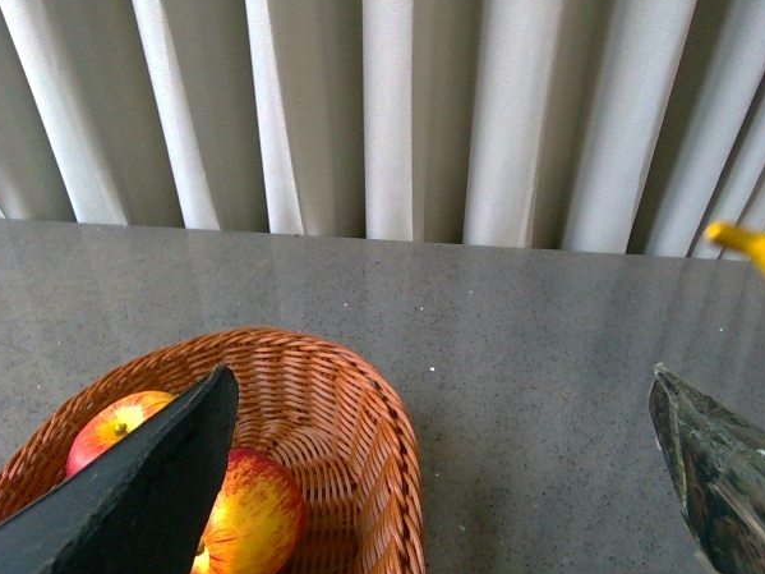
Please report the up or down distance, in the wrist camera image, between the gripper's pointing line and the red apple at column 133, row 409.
Down: 6.4 in
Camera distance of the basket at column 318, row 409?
15.3 in
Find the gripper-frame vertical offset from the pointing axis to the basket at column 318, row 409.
Down: 8.4 in
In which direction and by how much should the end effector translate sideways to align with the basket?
Left: 2.6 in
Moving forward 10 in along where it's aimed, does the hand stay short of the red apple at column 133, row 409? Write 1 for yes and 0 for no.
0
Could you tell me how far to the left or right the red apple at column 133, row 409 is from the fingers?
Left: 6.7 in
